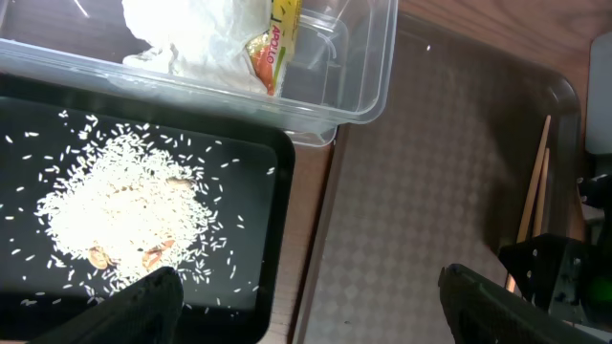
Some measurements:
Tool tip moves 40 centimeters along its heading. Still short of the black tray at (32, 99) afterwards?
Nope.
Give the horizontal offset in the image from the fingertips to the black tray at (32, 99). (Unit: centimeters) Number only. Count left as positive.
23.6
